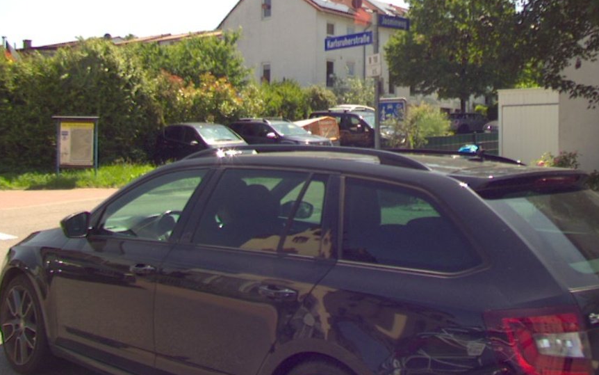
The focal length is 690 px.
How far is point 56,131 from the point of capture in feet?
62.0

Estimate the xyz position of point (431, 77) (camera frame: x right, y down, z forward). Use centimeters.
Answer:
(861, -693, 4405)

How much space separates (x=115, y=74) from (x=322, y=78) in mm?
30448

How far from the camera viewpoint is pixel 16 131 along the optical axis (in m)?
20.0

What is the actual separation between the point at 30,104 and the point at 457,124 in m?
29.1

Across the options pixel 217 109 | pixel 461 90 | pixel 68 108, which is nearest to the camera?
pixel 68 108

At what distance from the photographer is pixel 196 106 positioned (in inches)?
942

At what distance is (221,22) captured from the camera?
5588 centimetres

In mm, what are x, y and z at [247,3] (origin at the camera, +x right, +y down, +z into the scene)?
(-4068, -14222, 54305)

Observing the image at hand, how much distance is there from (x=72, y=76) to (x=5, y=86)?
1.82 meters

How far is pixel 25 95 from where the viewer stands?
20084mm

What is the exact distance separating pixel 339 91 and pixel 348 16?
6.30 metres

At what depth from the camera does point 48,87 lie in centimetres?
2009

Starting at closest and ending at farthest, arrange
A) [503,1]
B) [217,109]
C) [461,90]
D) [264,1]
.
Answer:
[503,1] < [217,109] < [461,90] < [264,1]

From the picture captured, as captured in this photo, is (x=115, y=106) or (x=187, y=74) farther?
(x=187, y=74)

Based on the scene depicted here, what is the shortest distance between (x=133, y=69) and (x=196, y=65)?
8398 millimetres

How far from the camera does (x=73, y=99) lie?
20.4m

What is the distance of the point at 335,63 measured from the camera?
5119 cm

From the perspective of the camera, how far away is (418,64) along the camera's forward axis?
4505 cm

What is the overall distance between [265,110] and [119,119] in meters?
6.35

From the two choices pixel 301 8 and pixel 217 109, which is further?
pixel 301 8

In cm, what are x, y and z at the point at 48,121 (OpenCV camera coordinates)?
(-731, -192, 2059)

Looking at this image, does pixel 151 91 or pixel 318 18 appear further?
pixel 318 18
